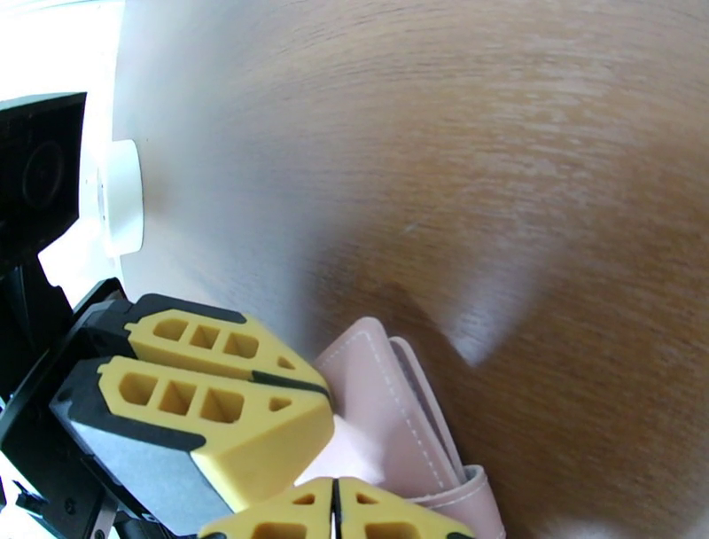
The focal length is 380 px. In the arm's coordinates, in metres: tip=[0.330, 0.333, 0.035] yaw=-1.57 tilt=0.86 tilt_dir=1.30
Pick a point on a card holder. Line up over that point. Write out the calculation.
Card holder: pixel (398, 407)
Going straight down, the gripper lands at: (379, 467)
Offset right in the image ≈ 0.004 m
Offset up in the image ≈ 0.021 m
Image right, in the arm's axes = (cos(yaw), sin(yaw)) = (cos(-1.57), sin(-1.57)) = (0.001, -1.000)
Image up, in the arm's axes = (-sin(yaw), cos(yaw)) = (1.000, 0.001)
Move = offset right × image right + offset up × image up = 0.004 × (0.001, -1.000) + 0.021 × (1.000, 0.001) = (0.021, -0.004) m
Target = tip + move = (0.330, 0.333) + (0.021, -0.004) = (0.351, 0.329) m
Distance to move = √(0.021² + (-0.004)²) = 0.021 m
Lined up to begin with (within 0.02 m)? 0.021 ≥ 0.02, so no
